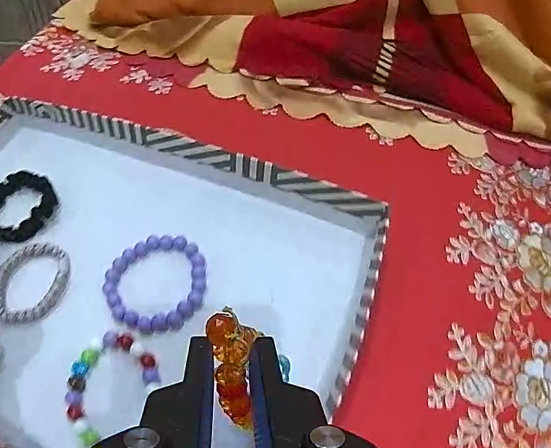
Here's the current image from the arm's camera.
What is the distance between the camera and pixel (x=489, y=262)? I'd say 0.307m.
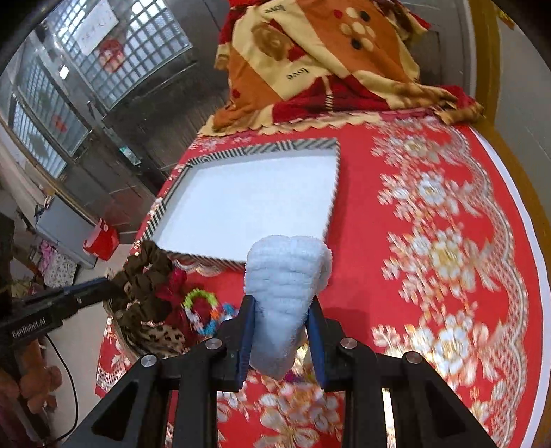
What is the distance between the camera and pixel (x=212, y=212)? I'd say 0.367m.
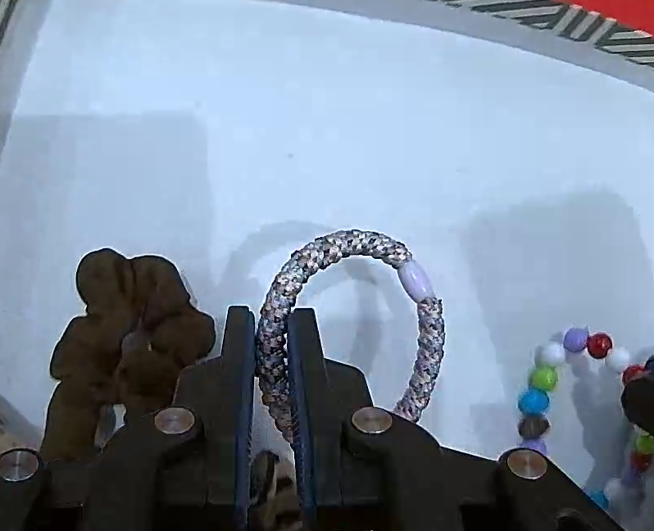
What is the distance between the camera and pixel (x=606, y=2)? I'd say 0.236m.
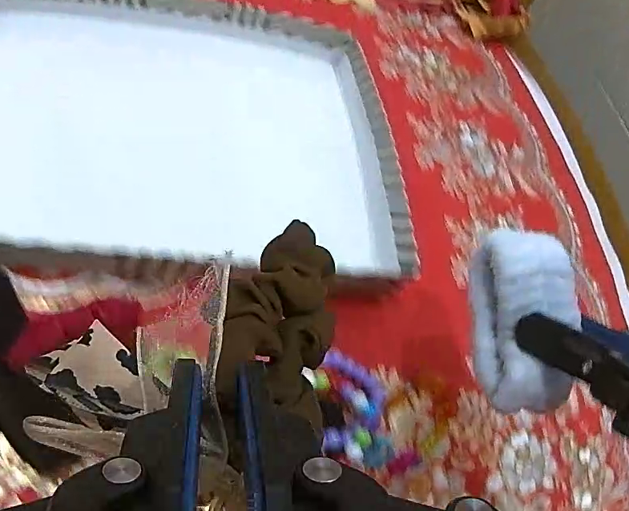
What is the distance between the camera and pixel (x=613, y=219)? I'd say 0.543m.
